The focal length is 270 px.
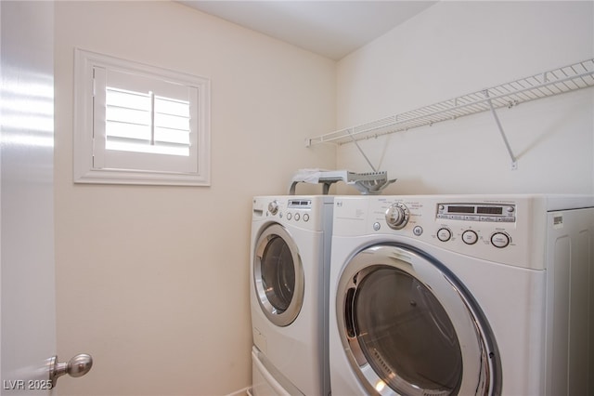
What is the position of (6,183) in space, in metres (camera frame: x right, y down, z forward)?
(-0.39, -0.02, 0.36)

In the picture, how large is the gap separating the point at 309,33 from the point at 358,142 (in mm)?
850

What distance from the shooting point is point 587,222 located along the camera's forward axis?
87cm

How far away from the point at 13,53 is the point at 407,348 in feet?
4.18

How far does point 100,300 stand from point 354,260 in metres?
1.33

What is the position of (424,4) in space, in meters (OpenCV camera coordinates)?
(0.76, -1.15, 1.60)

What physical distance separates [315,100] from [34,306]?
2044 mm

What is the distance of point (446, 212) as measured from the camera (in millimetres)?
802

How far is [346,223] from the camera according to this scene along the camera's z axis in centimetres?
108

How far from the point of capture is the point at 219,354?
1.72 metres

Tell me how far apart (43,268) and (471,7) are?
2070 millimetres

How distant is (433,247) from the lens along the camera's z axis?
0.81 m

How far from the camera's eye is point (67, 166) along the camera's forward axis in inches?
52.1

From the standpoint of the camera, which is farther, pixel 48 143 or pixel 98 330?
pixel 98 330

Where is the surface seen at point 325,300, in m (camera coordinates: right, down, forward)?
(0.13, 0.48, 1.26)

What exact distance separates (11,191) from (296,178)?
148 cm

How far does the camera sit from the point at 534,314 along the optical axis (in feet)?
2.10

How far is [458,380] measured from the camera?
0.81 metres

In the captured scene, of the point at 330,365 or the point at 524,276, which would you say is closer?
the point at 524,276

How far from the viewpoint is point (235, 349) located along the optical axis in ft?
5.82

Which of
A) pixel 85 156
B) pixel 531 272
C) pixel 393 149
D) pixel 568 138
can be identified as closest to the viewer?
pixel 531 272

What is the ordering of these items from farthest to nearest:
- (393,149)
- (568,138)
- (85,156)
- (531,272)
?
(393,149)
(85,156)
(568,138)
(531,272)

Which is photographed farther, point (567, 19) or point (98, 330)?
point (98, 330)
